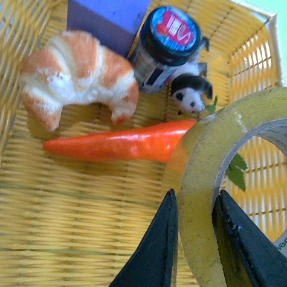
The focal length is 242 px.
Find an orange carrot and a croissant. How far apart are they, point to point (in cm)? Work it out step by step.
Orange carrot: at (119, 146), depth ≈ 20.0 cm
Croissant: at (79, 75), depth ≈ 19.1 cm
Gap across the image ≈ 6.4 cm
Depth gap = 20.0 - 19.1 = 0.9 cm
Distance = √(gap across the image² + depth gap²) = √(6.4² + 0.9²) = 6.5 cm
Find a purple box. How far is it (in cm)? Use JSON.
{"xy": [109, 18], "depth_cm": 19.5}
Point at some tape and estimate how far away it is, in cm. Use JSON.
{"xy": [269, 193], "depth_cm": 23.6}
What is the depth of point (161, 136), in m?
0.211
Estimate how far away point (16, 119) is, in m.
0.206
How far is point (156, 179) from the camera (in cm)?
23.6
